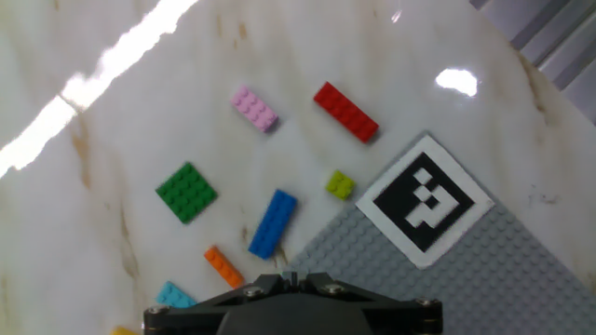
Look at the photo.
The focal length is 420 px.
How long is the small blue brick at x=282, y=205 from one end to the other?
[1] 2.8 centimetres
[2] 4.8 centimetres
[2] 4.8 centimetres
